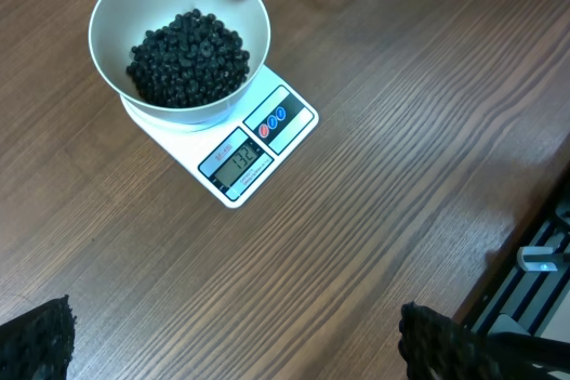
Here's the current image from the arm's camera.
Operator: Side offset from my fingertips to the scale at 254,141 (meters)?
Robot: It comes to 0.011 meters right.
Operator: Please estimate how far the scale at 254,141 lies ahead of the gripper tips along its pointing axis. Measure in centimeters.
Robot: 30.4 centimeters along the approach axis.
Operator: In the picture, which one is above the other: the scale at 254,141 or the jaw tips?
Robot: In the picture, the scale at 254,141 is above the jaw tips.
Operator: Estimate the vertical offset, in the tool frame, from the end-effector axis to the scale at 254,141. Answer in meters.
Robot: You'd move 0.045 meters down.
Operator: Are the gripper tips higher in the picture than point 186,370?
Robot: Yes.
